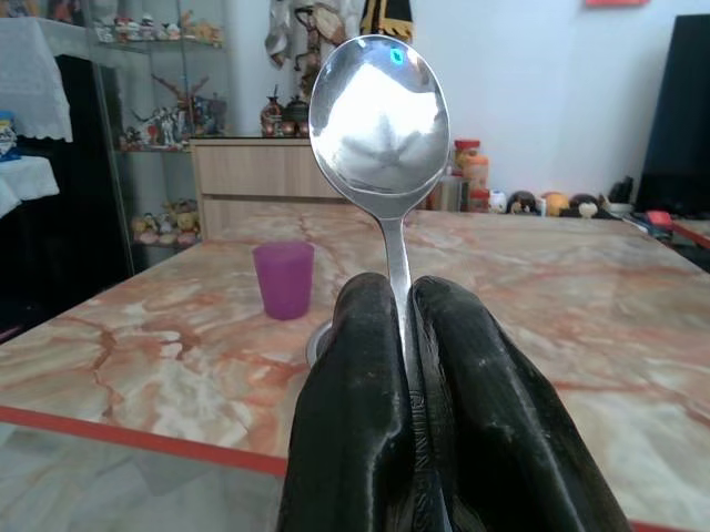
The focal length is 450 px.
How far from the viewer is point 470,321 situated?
7.5 centimetres

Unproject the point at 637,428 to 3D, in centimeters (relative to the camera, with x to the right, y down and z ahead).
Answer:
(22.0, 12.9, 34.8)

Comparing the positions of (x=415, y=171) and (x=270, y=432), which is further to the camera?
(x=270, y=432)

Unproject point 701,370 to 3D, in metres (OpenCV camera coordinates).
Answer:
(0.330, 0.102, 0.424)

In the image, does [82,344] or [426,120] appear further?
[82,344]

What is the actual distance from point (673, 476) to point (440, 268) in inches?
16.96

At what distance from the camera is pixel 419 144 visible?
0.13 m

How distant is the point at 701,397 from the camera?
386 millimetres

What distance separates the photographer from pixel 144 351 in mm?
461

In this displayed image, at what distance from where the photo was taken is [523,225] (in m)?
0.97

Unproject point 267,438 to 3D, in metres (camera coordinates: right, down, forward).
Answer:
(-0.067, 0.134, 0.340)

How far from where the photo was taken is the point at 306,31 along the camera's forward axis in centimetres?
147.9

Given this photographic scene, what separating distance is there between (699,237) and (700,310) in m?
0.50

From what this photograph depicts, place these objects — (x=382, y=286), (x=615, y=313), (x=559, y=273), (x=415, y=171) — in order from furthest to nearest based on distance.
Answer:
(x=559, y=273), (x=615, y=313), (x=415, y=171), (x=382, y=286)

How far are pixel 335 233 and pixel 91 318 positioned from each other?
0.48 metres

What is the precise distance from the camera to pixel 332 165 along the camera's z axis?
12.3cm

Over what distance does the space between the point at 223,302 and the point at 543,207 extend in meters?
1.35

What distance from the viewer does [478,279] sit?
0.66 m

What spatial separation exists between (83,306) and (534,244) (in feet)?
2.45

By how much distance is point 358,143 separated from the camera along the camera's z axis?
0.12 metres

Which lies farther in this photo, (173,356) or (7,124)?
(7,124)

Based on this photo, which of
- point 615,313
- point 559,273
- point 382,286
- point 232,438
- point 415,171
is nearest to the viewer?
point 382,286
